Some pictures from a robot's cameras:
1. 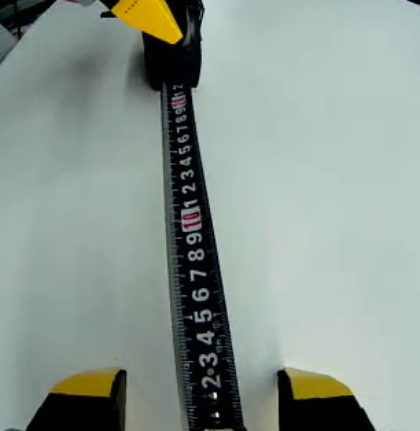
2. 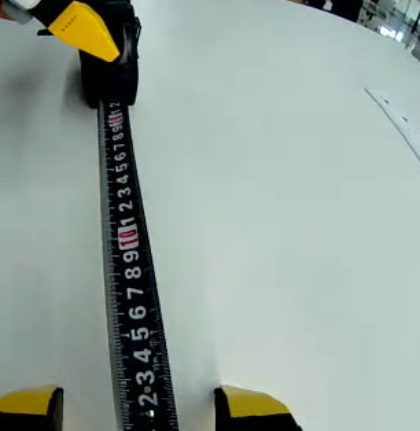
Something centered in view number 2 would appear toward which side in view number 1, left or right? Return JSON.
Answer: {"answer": "right"}
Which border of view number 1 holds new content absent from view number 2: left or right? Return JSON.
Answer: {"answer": "left"}
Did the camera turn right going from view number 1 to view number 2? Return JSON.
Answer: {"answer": "yes"}
